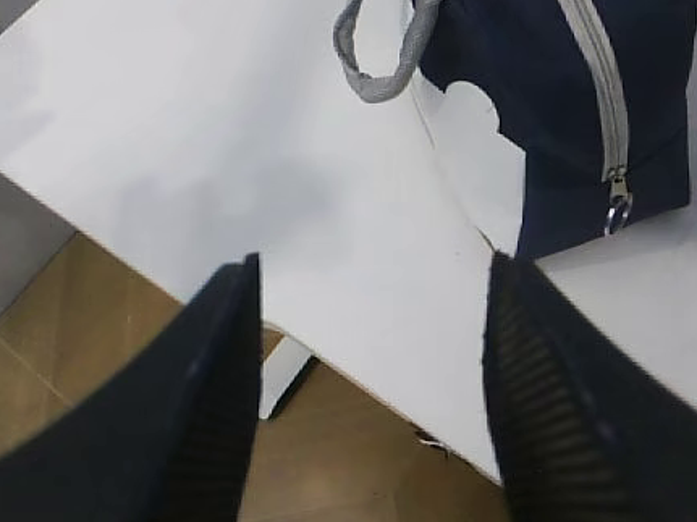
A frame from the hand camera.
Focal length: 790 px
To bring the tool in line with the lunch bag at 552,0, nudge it right.
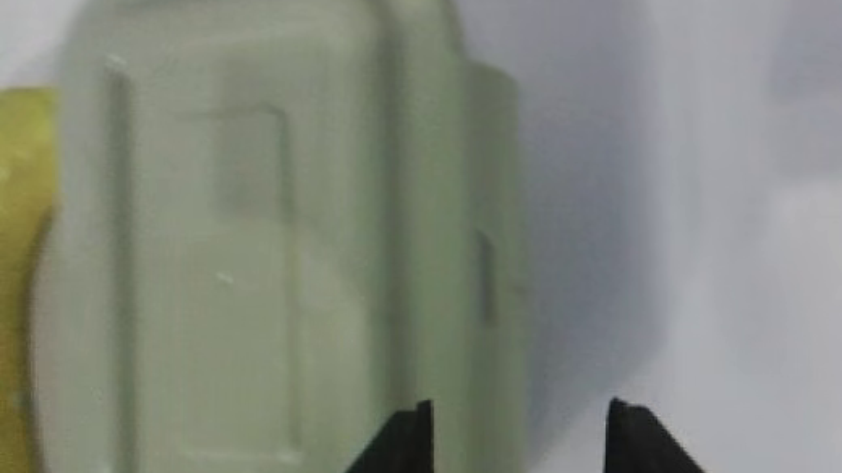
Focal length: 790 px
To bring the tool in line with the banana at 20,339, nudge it left.
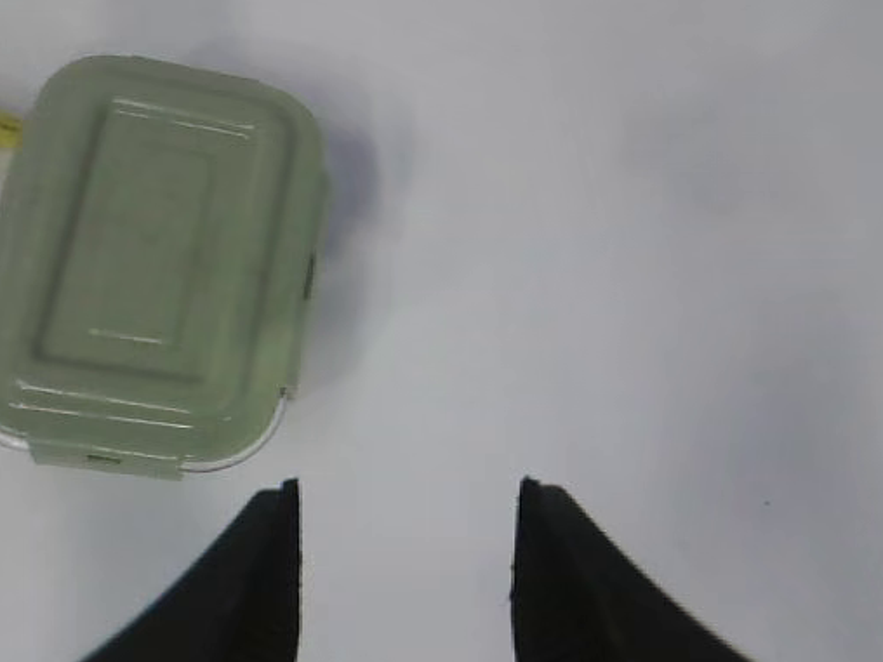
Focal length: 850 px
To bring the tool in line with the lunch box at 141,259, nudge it left.
